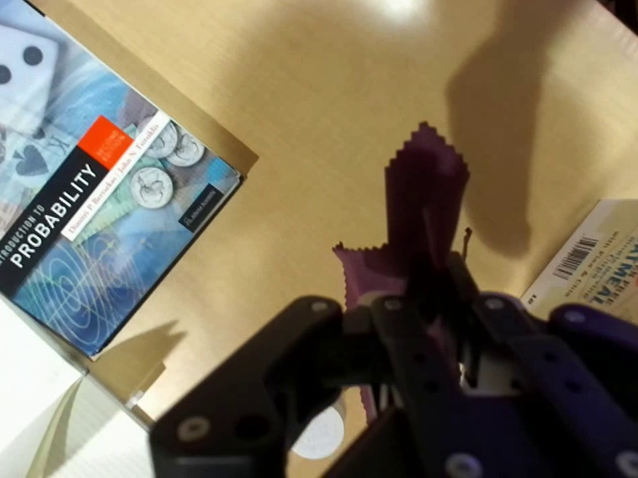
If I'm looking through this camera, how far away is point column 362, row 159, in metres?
0.424 m
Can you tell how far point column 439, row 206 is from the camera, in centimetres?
15.8 cm
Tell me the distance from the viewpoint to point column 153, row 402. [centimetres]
44.4 cm
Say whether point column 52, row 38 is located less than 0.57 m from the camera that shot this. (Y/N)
Y
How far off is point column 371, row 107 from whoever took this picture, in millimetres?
420 mm
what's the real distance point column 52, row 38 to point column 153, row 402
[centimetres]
31.1 cm
